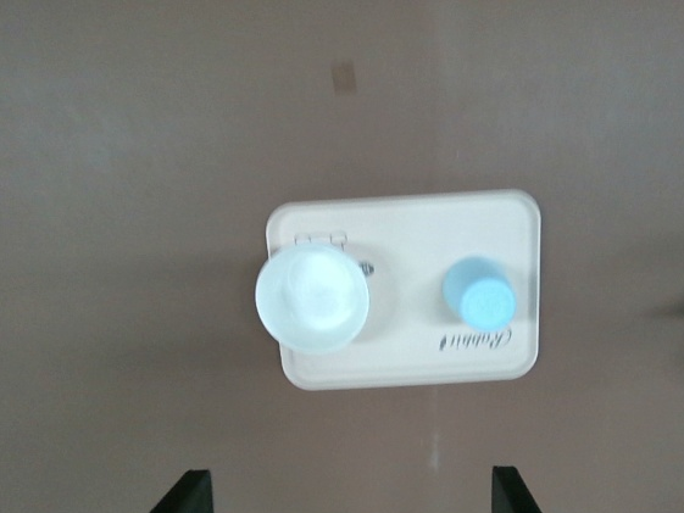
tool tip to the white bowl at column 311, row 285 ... 15.1 in
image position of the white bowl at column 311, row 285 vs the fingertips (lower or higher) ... higher
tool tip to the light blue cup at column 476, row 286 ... 12.1 in
